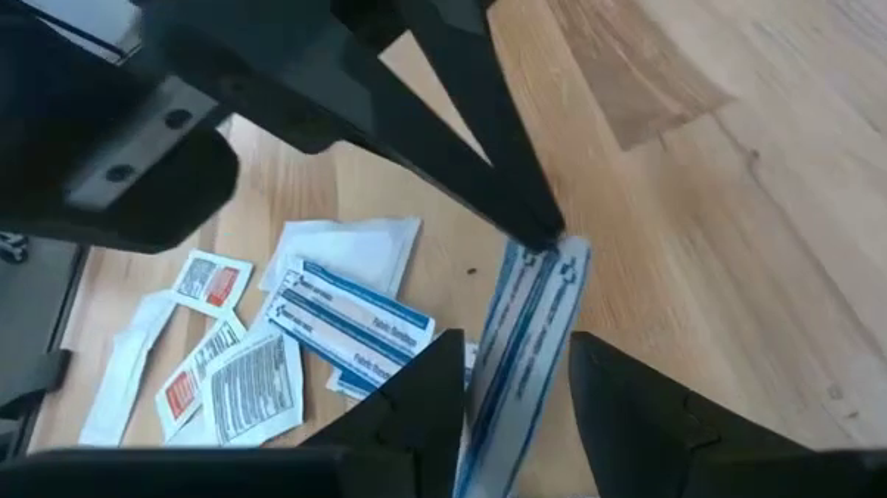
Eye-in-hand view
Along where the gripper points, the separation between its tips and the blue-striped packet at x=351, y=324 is 82 mm.
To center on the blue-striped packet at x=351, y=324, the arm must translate left.
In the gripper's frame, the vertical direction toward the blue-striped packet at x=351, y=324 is down.
